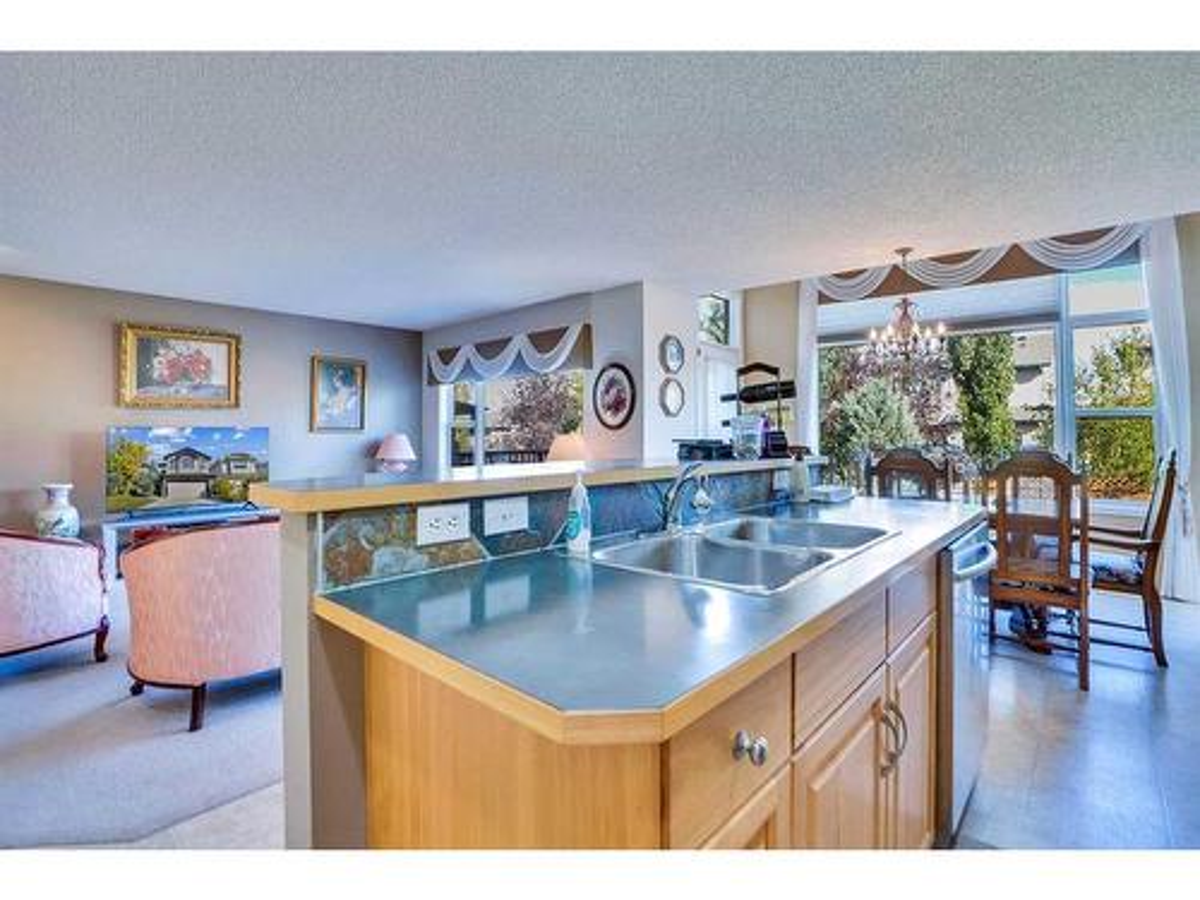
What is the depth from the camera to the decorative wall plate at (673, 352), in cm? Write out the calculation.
Edge pixels: (672, 334), (672, 374)
Real size parallel to the image plane ≈ 30.3 cm
Size in pixels = 374 − 334 = 40 px
Focal length ≈ 600 px
Distance = focal length × real size / size in pixels = 600 × 30.3 / 40 = 454.5 cm
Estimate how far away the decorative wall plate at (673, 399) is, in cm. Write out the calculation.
Edge pixels: (672, 377), (672, 417)
Real size parallel to the image plane ≈ 30.4 cm
Size in pixels = 417 − 377 = 40 px
Distance = focal length × real size / size in pixels = 600 × 30.4 / 40 = 456.0 cm
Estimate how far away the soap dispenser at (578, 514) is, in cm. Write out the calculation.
Edge pixels: (579, 472), (578, 557)
Real size parallel to the image plane ≈ 19.6 cm
Size in pixels = √((579 − 578)² + (557 − 472)²) = 85 px
Distance = focal length × real size / size in pixels = 600 × 19.6 / 85 = 138.4 cm
